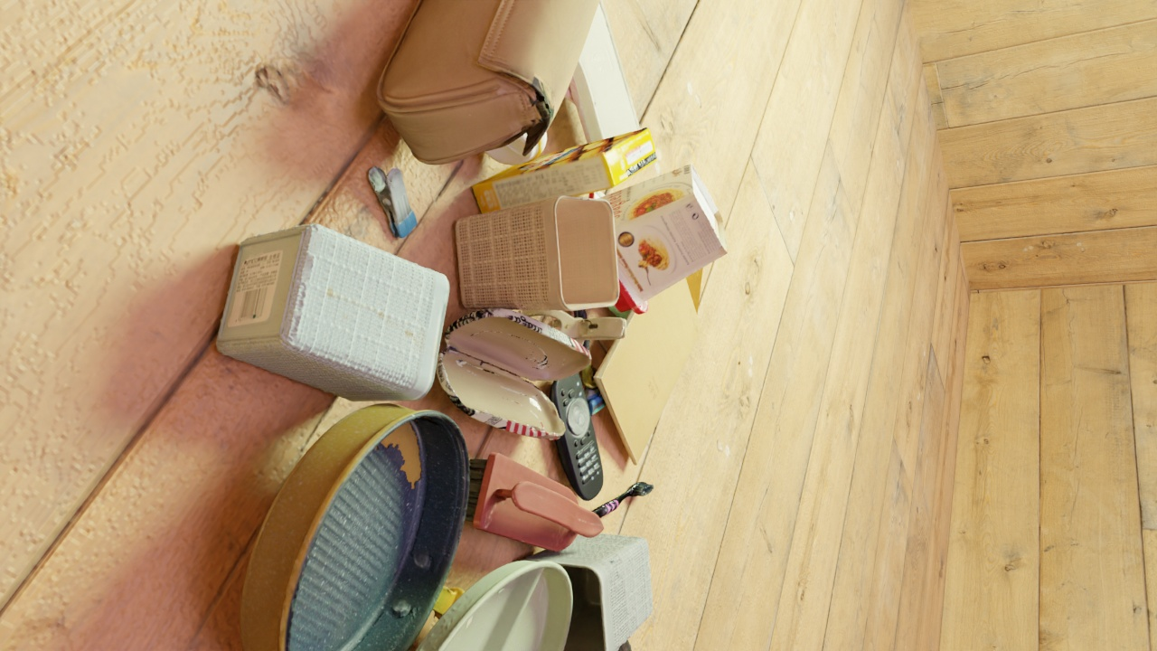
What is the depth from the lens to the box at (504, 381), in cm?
70.1
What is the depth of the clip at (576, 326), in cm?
77.8
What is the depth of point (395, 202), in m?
0.620
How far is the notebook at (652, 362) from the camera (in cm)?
92.8
